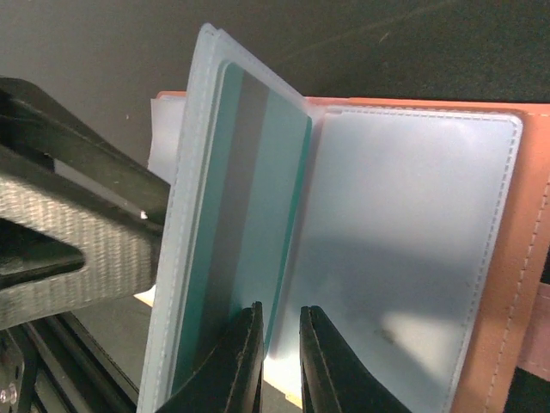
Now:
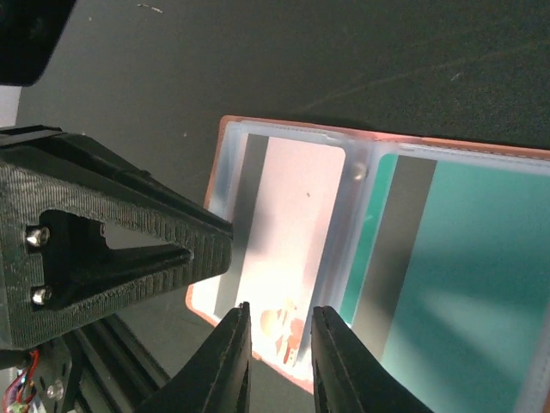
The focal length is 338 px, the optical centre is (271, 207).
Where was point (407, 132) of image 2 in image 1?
[340, 97]
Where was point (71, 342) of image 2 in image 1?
[24, 341]
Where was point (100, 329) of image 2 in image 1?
[54, 326]
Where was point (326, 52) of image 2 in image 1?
[259, 19]
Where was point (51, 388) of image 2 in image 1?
[3, 393]
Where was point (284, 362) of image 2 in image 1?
hidden
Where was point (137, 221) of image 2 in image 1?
moved
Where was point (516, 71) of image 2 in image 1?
[441, 27]
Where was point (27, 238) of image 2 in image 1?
out of view
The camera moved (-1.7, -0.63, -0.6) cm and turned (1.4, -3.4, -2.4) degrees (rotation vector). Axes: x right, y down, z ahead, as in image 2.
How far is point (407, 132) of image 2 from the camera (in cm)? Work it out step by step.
In image 1: (340, 97)
Lens distortion: small
With the camera's turn undone = (340, 97) rotated by (-1.4, 3.4, 2.4) degrees = (365, 108)
Disparity in x = 365 - 407 = -42 px
Pixels from centre = 365 - 271 = 94 px
Depth = (focal length · move right - pixels from centre · move ahead) / disparity = (338 · (-1.7) - 94 · (-0.6)) / (-42) = (-574.6 - (-56.4)) / (-42) = -518.2 / (-42) = 12.3 cm
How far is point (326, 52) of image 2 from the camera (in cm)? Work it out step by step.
In image 1: (259, 19)
Lens distortion: small
With the camera's turn undone = (259, 19) rotated by (-1.4, 3.4, 2.4) degrees = (287, 30)
Disparity in x = 287 - 326 = -39 px
Pixels from centre = 287 - 271 = 16 px
Depth = (focal length · move right - pixels from centre · move ahead) / disparity = (338 · (-1.7) - 16 · (-0.6)) / (-39) = (-574.6 - (-9.6)) / (-39) = -565 / (-39) = 14.5 cm
